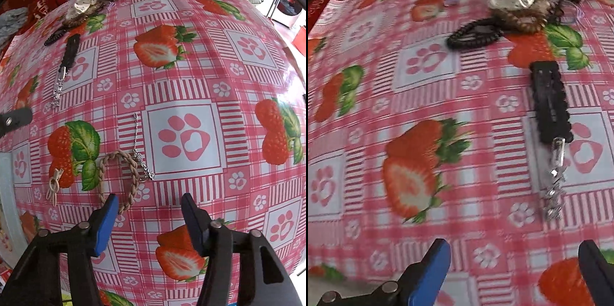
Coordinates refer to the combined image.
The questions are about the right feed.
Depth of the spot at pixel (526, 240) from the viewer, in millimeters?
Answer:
Approximately 150 millimeters.
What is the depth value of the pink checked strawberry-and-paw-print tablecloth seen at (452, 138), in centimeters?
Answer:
The camera is 19.1 centimeters from the pink checked strawberry-and-paw-print tablecloth seen at (452, 138).
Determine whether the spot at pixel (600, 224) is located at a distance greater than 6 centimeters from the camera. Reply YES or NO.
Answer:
YES.
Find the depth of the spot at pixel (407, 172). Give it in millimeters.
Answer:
Somewhere near 193 millimeters.
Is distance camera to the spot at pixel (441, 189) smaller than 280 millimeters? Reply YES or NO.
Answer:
YES.
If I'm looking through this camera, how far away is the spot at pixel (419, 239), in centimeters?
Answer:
Looks like 17.1 centimeters.
